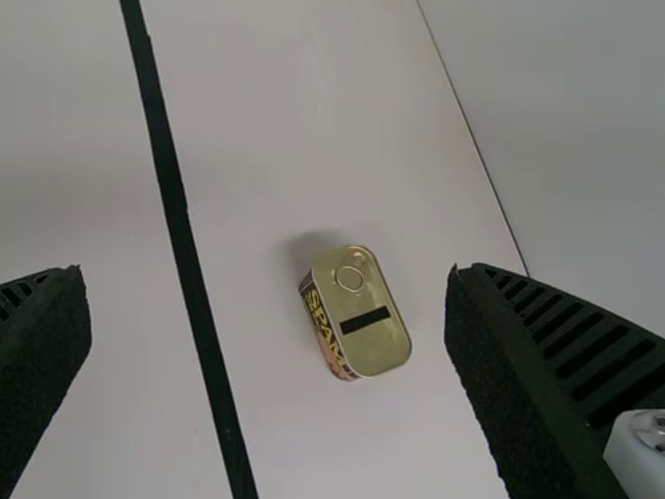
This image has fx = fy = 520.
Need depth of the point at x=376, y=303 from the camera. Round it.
0.40 meters

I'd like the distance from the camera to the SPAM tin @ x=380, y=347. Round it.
0.39 meters

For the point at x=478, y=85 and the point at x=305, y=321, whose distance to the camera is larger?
the point at x=478, y=85

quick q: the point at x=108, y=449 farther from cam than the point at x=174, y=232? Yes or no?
no

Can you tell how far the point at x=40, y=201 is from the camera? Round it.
0.40 meters

